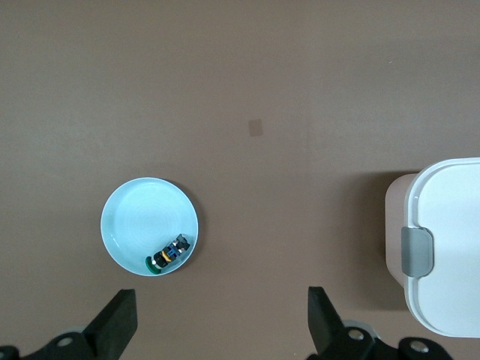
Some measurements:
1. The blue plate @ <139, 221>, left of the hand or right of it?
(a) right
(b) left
(b)
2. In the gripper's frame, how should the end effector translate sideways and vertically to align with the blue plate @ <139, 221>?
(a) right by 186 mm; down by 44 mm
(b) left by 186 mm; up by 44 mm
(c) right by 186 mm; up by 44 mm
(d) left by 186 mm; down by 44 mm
(d)
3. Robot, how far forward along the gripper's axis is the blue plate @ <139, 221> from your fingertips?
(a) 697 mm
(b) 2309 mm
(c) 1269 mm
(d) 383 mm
(d)
